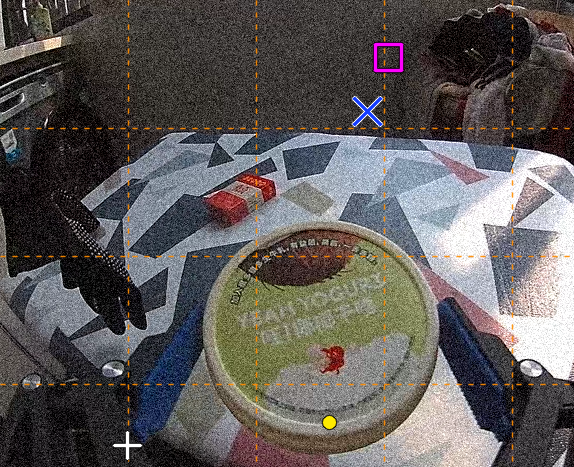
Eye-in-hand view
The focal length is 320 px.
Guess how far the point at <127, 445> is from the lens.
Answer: 5.0cm
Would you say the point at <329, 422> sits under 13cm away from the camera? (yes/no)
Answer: yes
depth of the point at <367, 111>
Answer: 127.2cm
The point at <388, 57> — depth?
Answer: 111.9cm
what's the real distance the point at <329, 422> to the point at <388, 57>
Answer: 135.1cm
